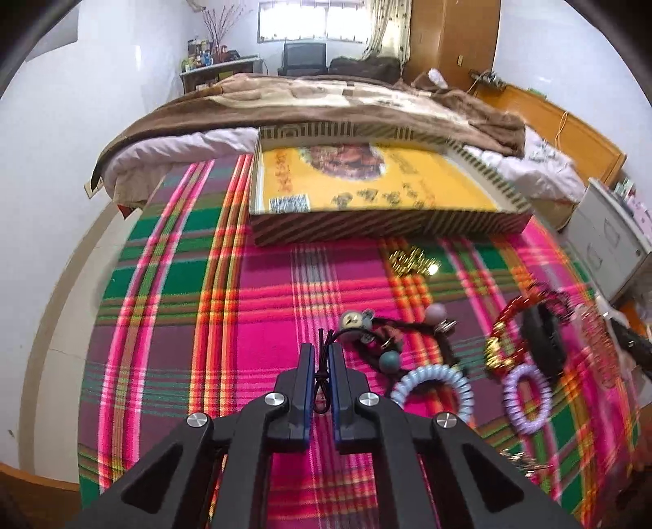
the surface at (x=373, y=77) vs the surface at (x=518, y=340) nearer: the surface at (x=518, y=340)
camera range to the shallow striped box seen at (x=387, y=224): 20.3cm
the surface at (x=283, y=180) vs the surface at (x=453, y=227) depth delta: 4.9cm
